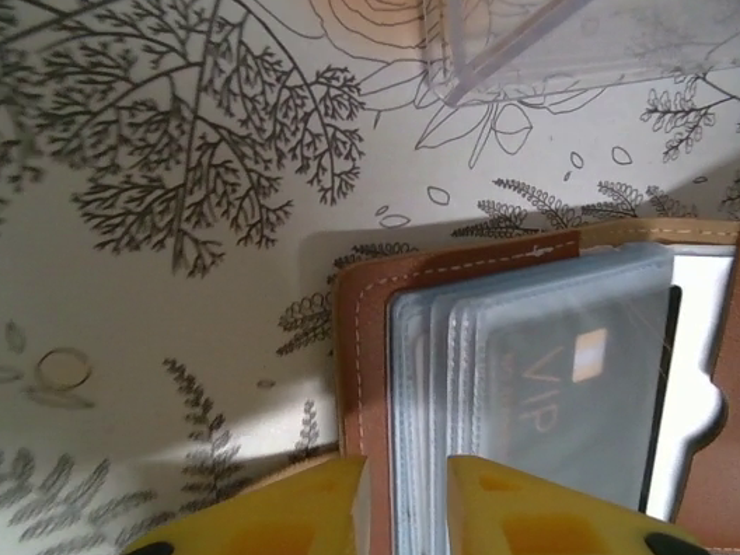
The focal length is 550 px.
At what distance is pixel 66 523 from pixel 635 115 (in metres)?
0.14

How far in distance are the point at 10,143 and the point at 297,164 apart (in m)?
0.04

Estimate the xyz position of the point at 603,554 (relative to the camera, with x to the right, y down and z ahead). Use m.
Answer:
(0.026, 0.031, 0.059)

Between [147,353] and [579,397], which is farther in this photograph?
[579,397]

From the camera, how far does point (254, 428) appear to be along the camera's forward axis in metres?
0.11

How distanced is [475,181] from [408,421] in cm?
4.9

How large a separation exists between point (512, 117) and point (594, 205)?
1.25 inches

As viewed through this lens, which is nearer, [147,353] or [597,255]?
[147,353]

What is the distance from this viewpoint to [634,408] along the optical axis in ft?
0.42

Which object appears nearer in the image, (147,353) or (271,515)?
(271,515)

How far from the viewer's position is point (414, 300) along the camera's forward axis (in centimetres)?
9.9

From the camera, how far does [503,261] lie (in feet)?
0.35

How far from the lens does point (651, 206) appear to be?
13.0 cm

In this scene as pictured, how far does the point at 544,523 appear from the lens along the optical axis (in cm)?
6.9

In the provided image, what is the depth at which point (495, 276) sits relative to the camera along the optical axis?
10.5 centimetres

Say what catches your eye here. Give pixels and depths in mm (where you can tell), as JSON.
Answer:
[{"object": "card holder", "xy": [362, 365], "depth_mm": 103}, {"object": "credit cards", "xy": [576, 391], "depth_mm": 114}, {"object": "clear plastic tray", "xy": [534, 14]}]

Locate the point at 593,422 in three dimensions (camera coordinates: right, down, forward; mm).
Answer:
(51, 33, 120)

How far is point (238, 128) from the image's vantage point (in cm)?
9.0
